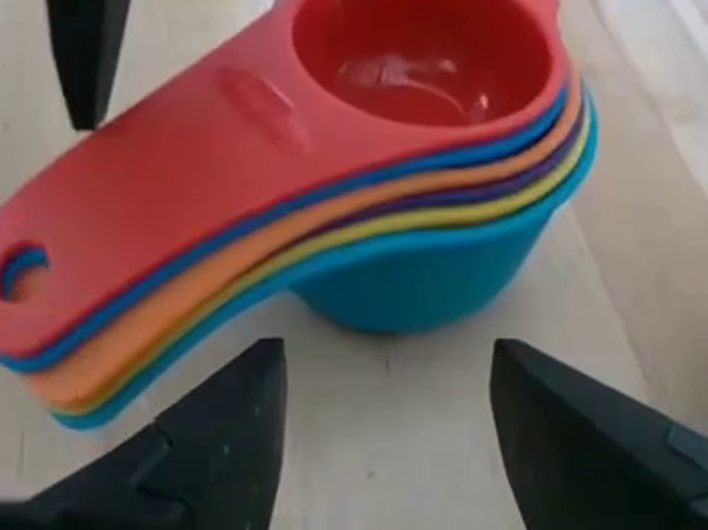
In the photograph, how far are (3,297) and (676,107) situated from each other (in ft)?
0.764

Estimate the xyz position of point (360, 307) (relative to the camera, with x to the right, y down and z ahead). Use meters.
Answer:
(0.001, 0.010, 0.160)

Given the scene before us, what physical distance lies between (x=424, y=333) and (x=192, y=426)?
0.112 m

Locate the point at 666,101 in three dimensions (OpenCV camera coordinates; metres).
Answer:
(0.117, -0.061, 0.246)

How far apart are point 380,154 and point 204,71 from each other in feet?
0.135

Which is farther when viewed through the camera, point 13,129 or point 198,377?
point 13,129

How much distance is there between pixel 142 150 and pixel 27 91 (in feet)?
0.398

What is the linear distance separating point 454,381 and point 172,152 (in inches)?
3.68

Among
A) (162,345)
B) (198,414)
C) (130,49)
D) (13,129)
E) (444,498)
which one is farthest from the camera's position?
(130,49)

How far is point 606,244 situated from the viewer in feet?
0.667

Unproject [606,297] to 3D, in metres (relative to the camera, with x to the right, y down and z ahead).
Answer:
(0.073, 0.009, 0.192)

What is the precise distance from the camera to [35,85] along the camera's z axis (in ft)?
0.713

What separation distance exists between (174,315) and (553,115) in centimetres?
8.6

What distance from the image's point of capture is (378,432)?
0.530 feet

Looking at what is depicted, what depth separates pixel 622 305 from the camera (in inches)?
7.51

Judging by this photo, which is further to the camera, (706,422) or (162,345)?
(706,422)

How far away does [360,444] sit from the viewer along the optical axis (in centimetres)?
15.9

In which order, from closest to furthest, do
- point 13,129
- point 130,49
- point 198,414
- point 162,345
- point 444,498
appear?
point 198,414, point 162,345, point 444,498, point 13,129, point 130,49

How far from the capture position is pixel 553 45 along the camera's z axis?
14.4 cm

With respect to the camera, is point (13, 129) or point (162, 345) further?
point (13, 129)

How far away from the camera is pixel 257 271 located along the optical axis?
122mm

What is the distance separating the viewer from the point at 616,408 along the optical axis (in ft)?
0.258

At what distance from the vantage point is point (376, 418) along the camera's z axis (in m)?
0.163
